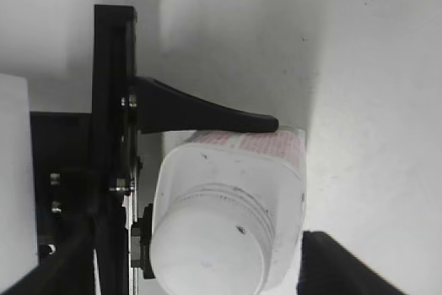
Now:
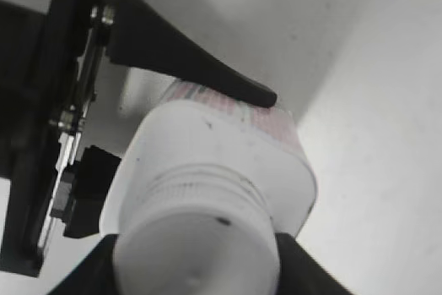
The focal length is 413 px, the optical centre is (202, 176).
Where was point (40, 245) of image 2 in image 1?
[131, 294]
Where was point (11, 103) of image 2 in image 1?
[81, 183]
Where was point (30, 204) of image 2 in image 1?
[113, 260]
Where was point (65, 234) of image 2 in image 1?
[145, 277]
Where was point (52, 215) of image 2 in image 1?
[133, 266]
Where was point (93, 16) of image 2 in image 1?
[122, 105]
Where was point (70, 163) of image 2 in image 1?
[135, 220]
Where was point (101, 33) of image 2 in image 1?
[130, 115]
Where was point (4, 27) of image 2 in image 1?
[65, 133]
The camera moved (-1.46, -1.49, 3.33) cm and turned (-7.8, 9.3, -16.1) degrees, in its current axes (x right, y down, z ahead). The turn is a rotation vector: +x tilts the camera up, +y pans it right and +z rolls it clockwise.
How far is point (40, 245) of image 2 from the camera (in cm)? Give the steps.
Match in image 1: (131, 294)
Lens distortion: small
Corrected for the turn = (131, 294) rotated by (7.8, -9.3, 16.1) degrees = (40, 206)
Parallax in y = 206 - 245 = -39 px
Pixels from centre = 206 - 176 = 30 px
Depth = (focal length · move down - pixels from centre · move ahead) / parallax = (413 · (-1.49) - 30 · 3.33) / (-39) = (-615.37 - 99.9) / (-39) = -715.27 / (-39) = 18.3 cm
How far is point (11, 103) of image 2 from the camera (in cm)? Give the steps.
Match in image 1: (81, 183)
Lens distortion: small
Corrected for the turn = (81, 183) rotated by (7.8, -9.3, 16.1) degrees = (14, 79)
Parallax in y = 79 - 103 = -24 px
Pixels from centre = 79 - 176 = -97 px
Depth = (focal length · move down - pixels from centre · move ahead) / parallax = (413 · (-1.49) - (-97) · 3.33) / (-24) = (-615.37 - (-323.01)) / (-24) = -292.36 / (-24) = 12.2 cm
